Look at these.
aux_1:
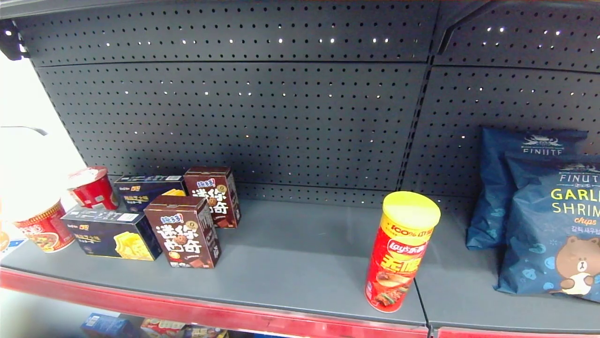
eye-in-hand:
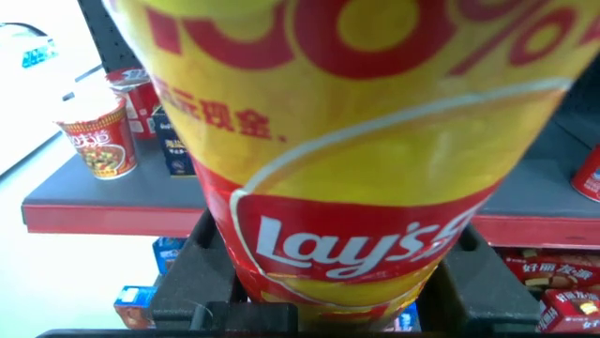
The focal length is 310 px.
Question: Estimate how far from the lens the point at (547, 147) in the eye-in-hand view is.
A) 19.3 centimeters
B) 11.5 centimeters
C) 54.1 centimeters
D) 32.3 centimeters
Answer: C)

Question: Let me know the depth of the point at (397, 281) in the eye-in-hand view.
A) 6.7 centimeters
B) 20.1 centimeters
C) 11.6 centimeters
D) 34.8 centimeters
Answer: A)

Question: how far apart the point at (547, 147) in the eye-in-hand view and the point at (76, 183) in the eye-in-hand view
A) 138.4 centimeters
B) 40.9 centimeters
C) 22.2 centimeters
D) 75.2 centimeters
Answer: D)

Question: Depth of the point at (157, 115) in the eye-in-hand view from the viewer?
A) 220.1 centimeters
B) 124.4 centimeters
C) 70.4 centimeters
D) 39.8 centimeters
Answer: D)

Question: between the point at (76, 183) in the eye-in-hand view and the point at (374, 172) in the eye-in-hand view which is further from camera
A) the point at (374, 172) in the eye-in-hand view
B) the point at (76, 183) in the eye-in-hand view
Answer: B)

